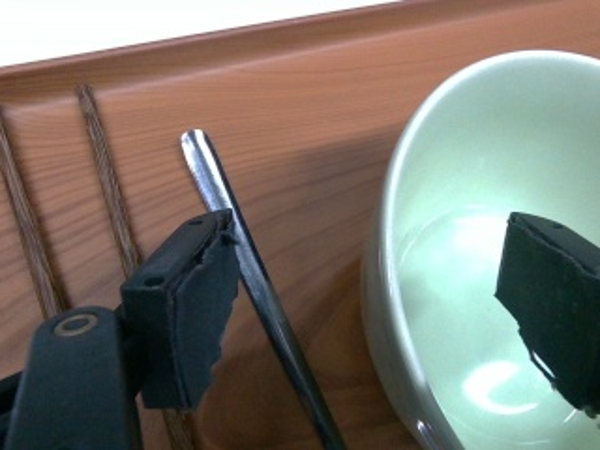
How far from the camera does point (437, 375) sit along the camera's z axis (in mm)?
128

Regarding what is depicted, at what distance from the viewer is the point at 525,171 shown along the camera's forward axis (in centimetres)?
13.3

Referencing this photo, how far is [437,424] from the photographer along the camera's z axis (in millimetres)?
66

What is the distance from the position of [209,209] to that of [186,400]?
0.074 metres

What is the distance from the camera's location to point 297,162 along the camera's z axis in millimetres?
149

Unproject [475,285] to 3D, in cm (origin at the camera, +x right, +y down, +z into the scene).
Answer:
(6.4, 2.2, 14.3)

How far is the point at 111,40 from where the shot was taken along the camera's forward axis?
6.19 inches

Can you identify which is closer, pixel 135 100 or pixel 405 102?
pixel 135 100

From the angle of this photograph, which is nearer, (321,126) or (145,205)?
(145,205)

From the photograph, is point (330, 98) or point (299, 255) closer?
point (299, 255)

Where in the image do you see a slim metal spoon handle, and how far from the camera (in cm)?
[257, 282], 12.9 cm

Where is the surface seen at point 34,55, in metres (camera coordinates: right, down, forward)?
(-0.093, -0.060, 0.149)

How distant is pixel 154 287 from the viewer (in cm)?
6.7

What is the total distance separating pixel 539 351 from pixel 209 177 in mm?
109

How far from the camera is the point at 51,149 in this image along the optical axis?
0.440 ft

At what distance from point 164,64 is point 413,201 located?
10.1 centimetres

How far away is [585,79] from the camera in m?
0.105

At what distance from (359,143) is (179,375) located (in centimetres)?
11.3
